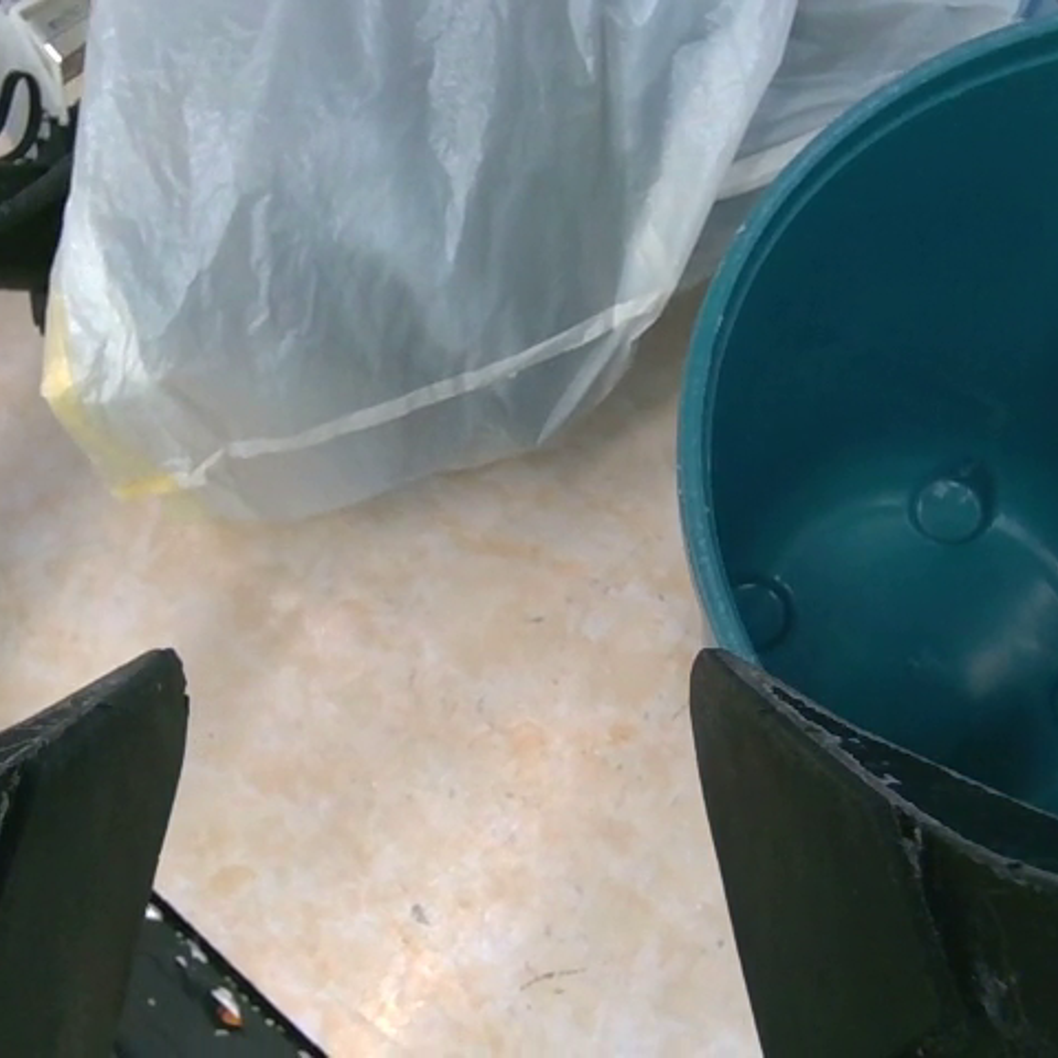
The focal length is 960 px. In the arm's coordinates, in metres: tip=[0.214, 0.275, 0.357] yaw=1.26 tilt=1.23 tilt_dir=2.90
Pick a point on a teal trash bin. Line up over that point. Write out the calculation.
Teal trash bin: at (1041, 397)
Going straight down, the gripper lands at: (568, 819)
Offset right in the picture ≈ 0.210 m
Offset up in the picture ≈ 0.161 m
Picture right, in the arm's axes = (cos(yaw), sin(yaw)) = (cos(1.26), sin(1.26)) = (0.306, 0.952)
Picture up, in the arm's axes = (-sin(yaw), cos(yaw)) = (-0.952, 0.306)
Move = offset right × picture right + offset up × picture up = 0.210 × (0.306, 0.952) + 0.161 × (-0.952, 0.306) = (-0.089, 0.249) m
Goal = tip + move = (0.214, 0.275) + (-0.089, 0.249) = (0.125, 0.524) m
Distance to move = √((-0.089)² + 0.249²) = 0.264 m
Lined up already (within 0.02 m)? 0.264 ≥ 0.02, so no
